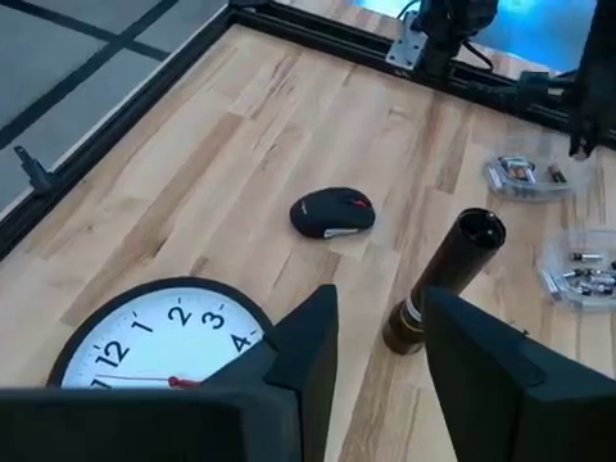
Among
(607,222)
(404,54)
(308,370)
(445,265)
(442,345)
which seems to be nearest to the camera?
(308,370)

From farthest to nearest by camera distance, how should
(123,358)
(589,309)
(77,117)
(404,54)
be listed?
(77,117)
(404,54)
(589,309)
(123,358)

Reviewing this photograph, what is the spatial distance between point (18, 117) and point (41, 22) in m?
0.671

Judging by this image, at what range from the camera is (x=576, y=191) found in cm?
62.7

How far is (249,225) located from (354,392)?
0.784 feet

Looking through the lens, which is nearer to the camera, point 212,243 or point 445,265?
point 445,265

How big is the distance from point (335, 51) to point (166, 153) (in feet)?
1.223

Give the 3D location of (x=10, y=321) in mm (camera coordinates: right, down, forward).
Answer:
(-298, 91, 442)

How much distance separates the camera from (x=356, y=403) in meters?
0.419

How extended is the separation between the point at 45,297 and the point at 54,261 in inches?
1.74

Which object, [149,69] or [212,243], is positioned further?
[149,69]

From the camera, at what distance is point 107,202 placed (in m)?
0.538

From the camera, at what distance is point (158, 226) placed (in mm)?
524

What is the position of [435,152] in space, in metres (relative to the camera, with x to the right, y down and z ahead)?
(0.204, -0.126, 0.647)

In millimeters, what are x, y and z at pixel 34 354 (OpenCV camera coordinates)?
(-265, 121, 425)

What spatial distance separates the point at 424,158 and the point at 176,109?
385 millimetres

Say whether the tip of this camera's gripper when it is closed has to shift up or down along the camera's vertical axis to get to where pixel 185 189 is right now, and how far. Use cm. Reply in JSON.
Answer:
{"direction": "up", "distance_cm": 7.5}

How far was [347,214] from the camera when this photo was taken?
0.520m

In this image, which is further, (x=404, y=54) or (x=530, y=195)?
(x=404, y=54)

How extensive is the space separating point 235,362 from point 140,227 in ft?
1.617

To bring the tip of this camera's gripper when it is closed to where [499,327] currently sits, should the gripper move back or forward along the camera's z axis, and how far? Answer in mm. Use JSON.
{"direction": "back", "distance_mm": 32}

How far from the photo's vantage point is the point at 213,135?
62.3cm

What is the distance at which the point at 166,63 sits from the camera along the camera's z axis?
2.237 ft

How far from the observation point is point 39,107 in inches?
67.13

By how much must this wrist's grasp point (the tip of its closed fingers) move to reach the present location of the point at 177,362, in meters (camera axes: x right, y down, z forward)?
(-0.145, 0.107, 0.303)

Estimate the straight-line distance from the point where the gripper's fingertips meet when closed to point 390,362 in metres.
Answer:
0.366

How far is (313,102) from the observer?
689mm
